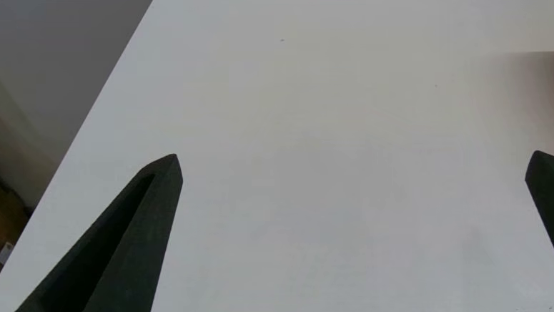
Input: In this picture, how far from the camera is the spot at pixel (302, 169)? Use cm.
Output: 38.1 cm
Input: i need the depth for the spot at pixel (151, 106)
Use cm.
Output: 46.4 cm
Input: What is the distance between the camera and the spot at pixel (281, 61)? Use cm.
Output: 49.8 cm
